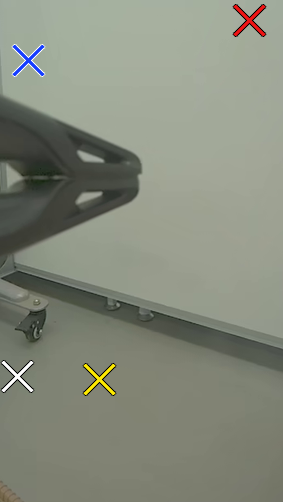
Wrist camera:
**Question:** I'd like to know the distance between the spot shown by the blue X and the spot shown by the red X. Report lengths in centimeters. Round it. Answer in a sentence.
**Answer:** Measured point to point, the spot shown by the blue X and the spot shown by the red X are 51 cm apart.

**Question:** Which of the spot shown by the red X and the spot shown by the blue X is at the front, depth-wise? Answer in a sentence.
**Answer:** Of the spot shown by the red X and the spot shown by the blue X, nearest the camera position is the spot shown by the red X.

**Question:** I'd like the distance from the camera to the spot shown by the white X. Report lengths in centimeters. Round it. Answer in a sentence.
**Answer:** The spot shown by the white X is at a depth of 79 cm.

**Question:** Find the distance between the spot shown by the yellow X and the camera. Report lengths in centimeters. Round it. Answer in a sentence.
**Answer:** The picture puts the spot shown by the yellow X at a depth of 78 cm.

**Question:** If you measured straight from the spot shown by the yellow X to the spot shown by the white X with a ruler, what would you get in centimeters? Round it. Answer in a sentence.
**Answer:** distance from the spot shown by the yellow X to the spot shown by the white X is roughly 15 cm

